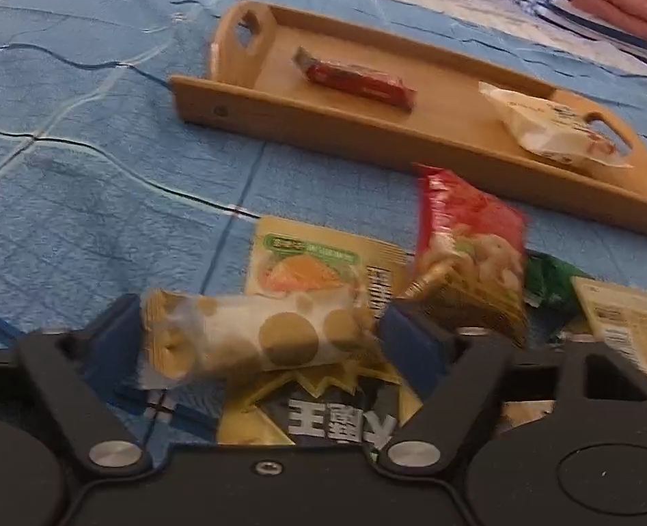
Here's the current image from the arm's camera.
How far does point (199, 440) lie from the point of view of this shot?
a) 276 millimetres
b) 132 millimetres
b
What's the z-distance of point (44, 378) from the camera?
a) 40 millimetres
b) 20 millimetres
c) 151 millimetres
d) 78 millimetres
d
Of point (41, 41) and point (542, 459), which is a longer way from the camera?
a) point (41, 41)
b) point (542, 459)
a
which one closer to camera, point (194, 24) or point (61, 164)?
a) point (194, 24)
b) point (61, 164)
b
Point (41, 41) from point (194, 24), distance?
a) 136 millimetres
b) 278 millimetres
a
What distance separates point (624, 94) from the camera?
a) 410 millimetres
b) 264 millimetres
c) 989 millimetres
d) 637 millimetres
d
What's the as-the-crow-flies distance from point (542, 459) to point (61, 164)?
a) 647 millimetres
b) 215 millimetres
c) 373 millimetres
b
